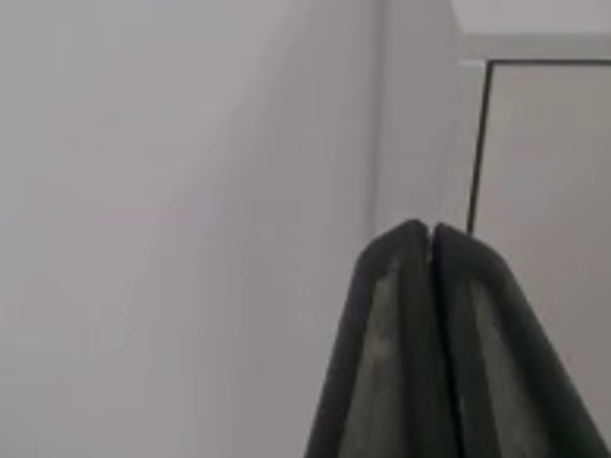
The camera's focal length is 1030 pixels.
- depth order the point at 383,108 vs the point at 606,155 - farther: the point at 383,108
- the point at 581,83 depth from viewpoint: 0.212 m
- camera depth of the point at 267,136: 0.410 m
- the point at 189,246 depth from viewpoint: 0.443 m
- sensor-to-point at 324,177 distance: 0.420 m
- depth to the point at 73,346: 0.480 m
